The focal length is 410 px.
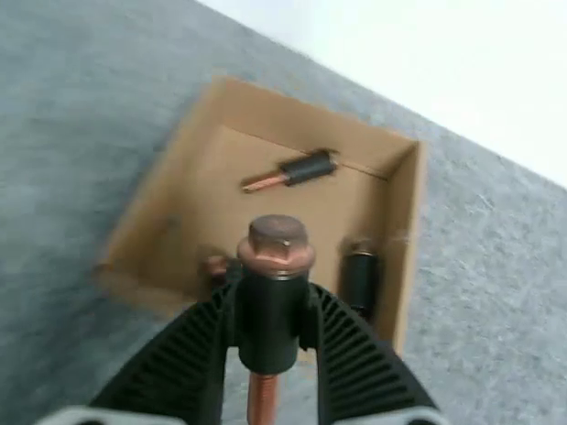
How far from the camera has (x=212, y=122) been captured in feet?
0.949

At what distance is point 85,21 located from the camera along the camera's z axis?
0.353m

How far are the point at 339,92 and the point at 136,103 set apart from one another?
0.167 meters

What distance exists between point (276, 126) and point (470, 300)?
0.588 ft

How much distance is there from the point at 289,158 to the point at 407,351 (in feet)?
0.509

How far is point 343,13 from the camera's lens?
1.101ft

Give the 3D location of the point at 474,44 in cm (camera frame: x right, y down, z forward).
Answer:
(14.0, -12.4, 30.2)

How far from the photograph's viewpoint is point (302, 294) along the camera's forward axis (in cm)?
11.1

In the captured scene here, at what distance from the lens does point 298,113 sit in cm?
28.2

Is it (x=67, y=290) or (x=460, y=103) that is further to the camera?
(x=460, y=103)

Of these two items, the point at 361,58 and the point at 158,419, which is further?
the point at 361,58

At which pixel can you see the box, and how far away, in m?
(409,234), 0.232 m

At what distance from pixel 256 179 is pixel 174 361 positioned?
0.202m

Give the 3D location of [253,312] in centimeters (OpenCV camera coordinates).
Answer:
(-0.8, 2.7, 11.0)

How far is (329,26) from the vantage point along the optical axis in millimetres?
350

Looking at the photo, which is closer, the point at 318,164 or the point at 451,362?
the point at 451,362

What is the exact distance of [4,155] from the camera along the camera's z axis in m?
0.273

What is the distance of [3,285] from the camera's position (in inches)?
9.09
